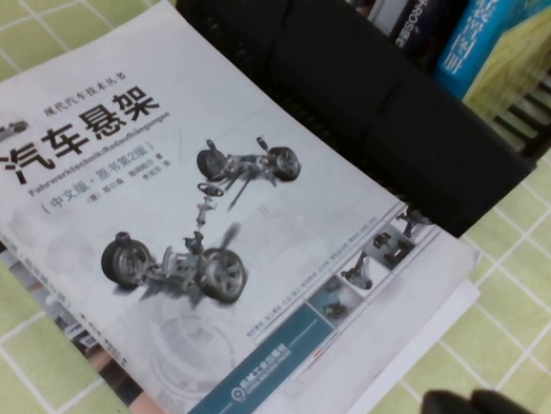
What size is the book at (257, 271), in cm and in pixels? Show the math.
Actual span ~ 26.4 cm
Edges: (53, 60), (370, 387)
Span in pixels = sqrt((370 - 53)**2 + (387 - 60)**2) = 455 px
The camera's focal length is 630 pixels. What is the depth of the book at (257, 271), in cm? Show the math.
Distance = focal length * actual span / span in pixels = 630 * 26.4 / 455 = 36.6 cm
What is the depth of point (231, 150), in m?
0.38
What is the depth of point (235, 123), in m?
0.40
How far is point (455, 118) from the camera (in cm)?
34.0
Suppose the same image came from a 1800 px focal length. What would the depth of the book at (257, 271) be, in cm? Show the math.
Distance = focal length * actual span / span in pixels = 1800 * 26.4 / 455 = 104.4 cm
